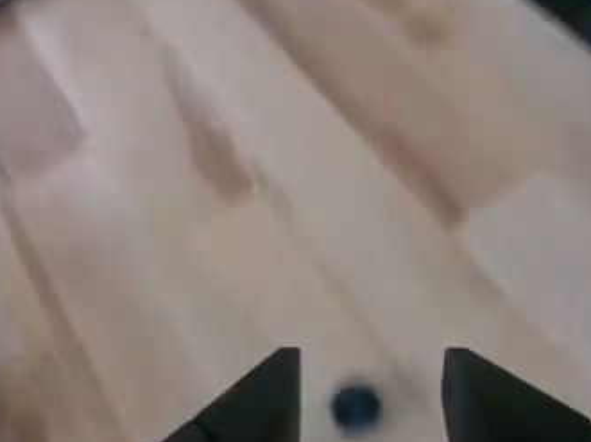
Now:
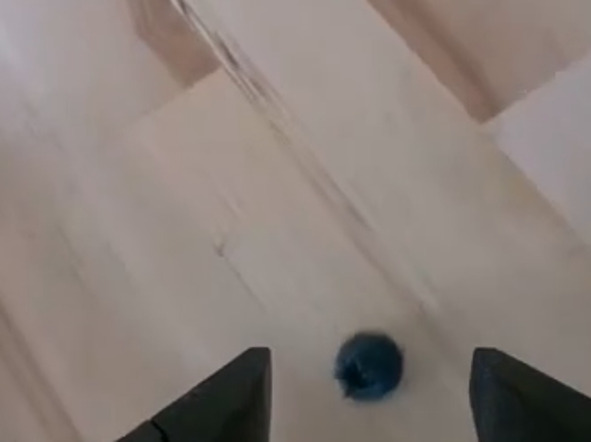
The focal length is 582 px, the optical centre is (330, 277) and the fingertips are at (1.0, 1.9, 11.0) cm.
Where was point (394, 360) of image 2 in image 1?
[375, 407]
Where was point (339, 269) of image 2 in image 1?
[336, 335]
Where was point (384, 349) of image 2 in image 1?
[367, 398]
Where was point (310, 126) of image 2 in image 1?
[318, 231]
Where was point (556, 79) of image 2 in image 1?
[504, 198]
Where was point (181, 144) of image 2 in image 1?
[223, 244]
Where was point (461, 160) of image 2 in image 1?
[431, 257]
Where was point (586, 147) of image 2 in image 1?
[528, 248]
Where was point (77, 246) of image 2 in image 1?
[144, 316]
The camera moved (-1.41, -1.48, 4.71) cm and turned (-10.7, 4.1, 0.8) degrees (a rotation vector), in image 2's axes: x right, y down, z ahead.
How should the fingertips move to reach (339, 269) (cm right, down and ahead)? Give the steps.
Match in image 1: (336, 335)
Lens distortion: small
Corrected for the turn = (336, 335) rotated by (10.7, -4.1, -0.8) degrees = (294, 226)
Disparity in x = 294 - 339 = -45 px
Pixels from centre = 294 - 330 = -36 px
Depth = (focal length * move right - pixels from centre * move ahead) / disparity = (582 * (-1.41) - (-36) * 4.71) / (-45) = (-820.62 - (-169.56)) / (-45) = -651.06 / (-45) = 14.5 cm
Right of the camera = (x - centre x) * depth / focal length = (339 - 330) * 14.5 / 582 = 0.2 cm
Down from the camera = (y - centre y) * depth / focal length = (269 - 277) * 14.5 / 582 = -0.2 cm
Offset = (right, down, depth) - fingertips = (0.2, -0.2, 14.5) - (1.0, 1.9, 11.0) = (-0.8, -2.1, 3.5) cm
Is that point where the fingertips would close? no
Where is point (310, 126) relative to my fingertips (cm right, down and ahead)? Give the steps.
Match in image 1: (318, 231)
Lens distortion: small
Corrected for the turn = (318, 231) rotated by (10.7, -4.1, -0.8) degrees = (274, 119)
Disparity in x = 274 - 310 = -36 px
Pixels from centre = 274 - 330 = -56 px
Depth = (focal length * move right - pixels from centre * move ahead) / disparity = (582 * (-1.41) - (-56) * 4.71) / (-36) = (-820.62 - (-263.76)) / (-36) = -556.86 / (-36) = 15.5 cm
Right of the camera = (x - centre x) * depth / focal length = (310 - 330) * 15.5 / 582 = -0.5 cm
Down from the camera = (y - centre y) * depth / focal length = (126 - 277) * 15.5 / 582 = -4.0 cm
Offset = (right, down, depth) - fingertips = (-0.5, -4.0, 15.5) - (1.0, 1.9, 11.0) = (-1.5, -5.9, 4.5) cm
Is that point where the fingertips would close? no
